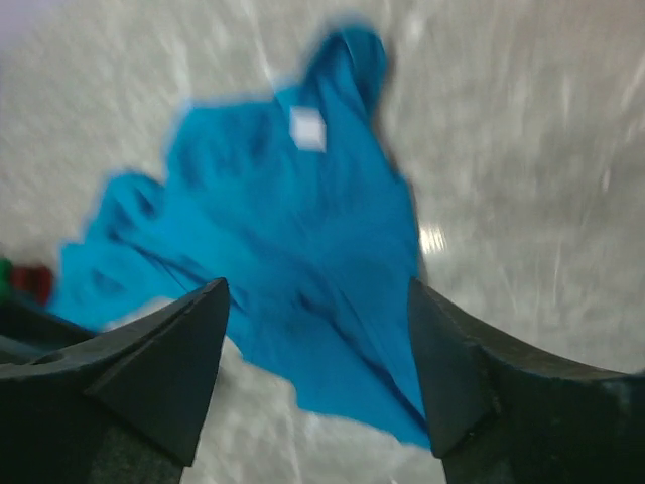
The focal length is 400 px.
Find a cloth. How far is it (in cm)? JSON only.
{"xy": [303, 221], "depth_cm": 35.6}
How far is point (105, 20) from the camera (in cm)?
56.5
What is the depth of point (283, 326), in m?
0.352
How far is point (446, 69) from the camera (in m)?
0.316
